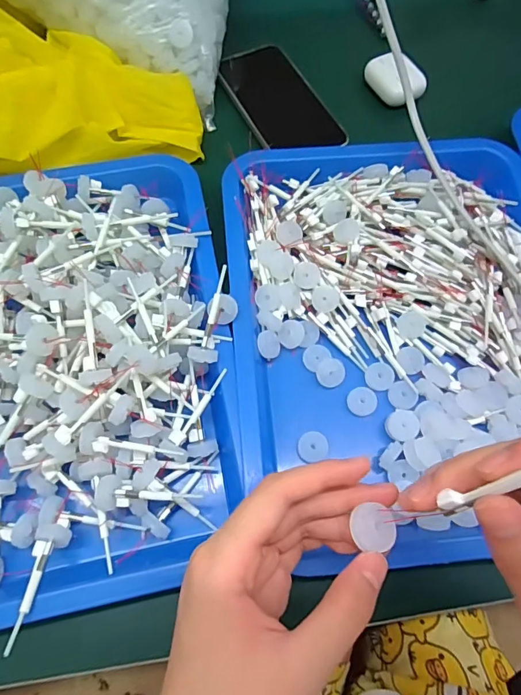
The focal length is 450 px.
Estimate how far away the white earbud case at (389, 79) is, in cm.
44.4
